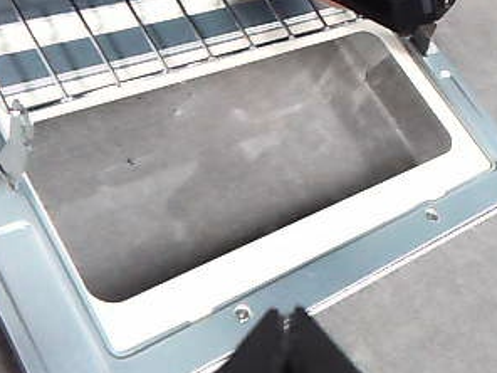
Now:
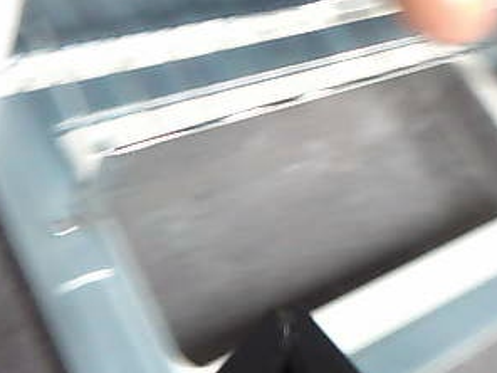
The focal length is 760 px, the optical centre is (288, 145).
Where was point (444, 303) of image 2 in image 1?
[348, 242]
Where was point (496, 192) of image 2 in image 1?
[410, 148]
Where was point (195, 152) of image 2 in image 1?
[122, 120]
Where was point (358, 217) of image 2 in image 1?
[278, 174]
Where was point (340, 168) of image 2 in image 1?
[261, 131]
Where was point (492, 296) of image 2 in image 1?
[394, 235]
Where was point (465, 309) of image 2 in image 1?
[368, 247]
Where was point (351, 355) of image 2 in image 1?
[258, 288]
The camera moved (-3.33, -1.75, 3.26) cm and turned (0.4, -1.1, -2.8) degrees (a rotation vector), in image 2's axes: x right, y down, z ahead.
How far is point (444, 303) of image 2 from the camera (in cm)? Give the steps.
Match in image 1: (348, 242)
Lens distortion: small
With the camera's turn undone = (348, 242) rotated by (-0.4, 1.1, 2.8) degrees = (358, 251)
Shift in x = 358 - 444 = -86 px
Pixels from centre = 358 - 288 = 70 px
Depth = (focal length * move right - pixels from centre * move ahead) / shift = (760 * (-3.33) - 70 * 3.26) / (-86) = (-2530.8 - 228.2) / (-86) = -2759 / (-86) = 32.1 cm
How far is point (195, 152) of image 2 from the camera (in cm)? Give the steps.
Match in image 1: (122, 120)
Lens distortion: small
With the camera's turn undone = (122, 120) rotated by (-0.4, 1.1, 2.8) degrees = (139, 118)
Shift in x = 139 - 195 = -56 px
Pixels from centre = 139 - 288 = -149 px
Depth = (focal length * move right - pixels from centre * move ahead) / shift = (760 * (-3.33) - (-149) * 3.26) / (-56) = (-2530.8 - (-485.74)) / (-56) = -2045.06 / (-56) = 36.5 cm
